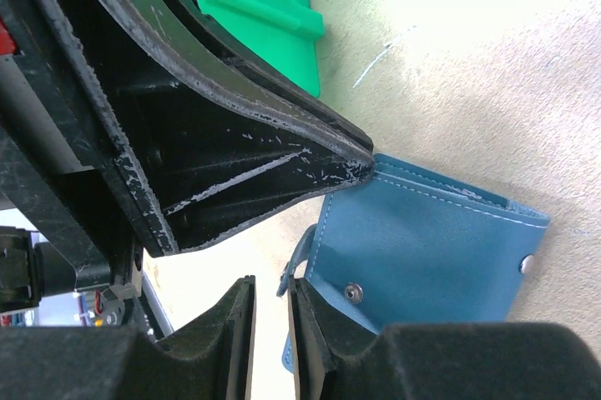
- Does the blue wallet show up to the left of the hand in the frame? True or false?
- false
- Horizontally in the photo, is the path from the green plastic tray near <276, 25> to the blue wallet to the right or to the left?
- right
- Up or down in the image: which way must the green plastic tray near <276, 25> move to reach the blue wallet?
- down
